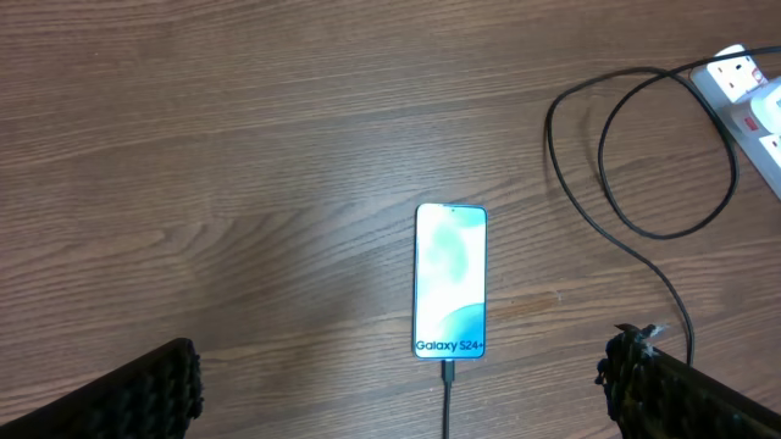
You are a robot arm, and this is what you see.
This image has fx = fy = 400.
How long is the phone please? 15.7 cm
What would you say the width of the phone is? 7.4 cm
